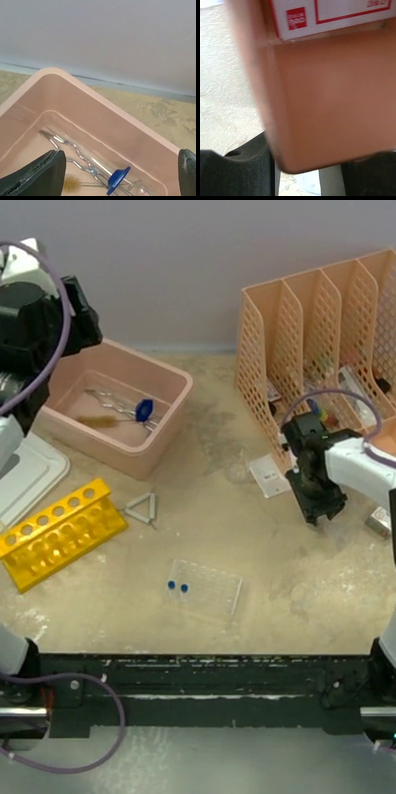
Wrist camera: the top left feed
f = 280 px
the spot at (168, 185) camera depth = 44.7 centimetres
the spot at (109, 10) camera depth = 43.1 centimetres
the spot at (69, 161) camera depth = 48.6 centimetres
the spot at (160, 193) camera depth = 46.8 centimetres
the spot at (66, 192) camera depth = 46.4 centimetres
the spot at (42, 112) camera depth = 48.4 centimetres
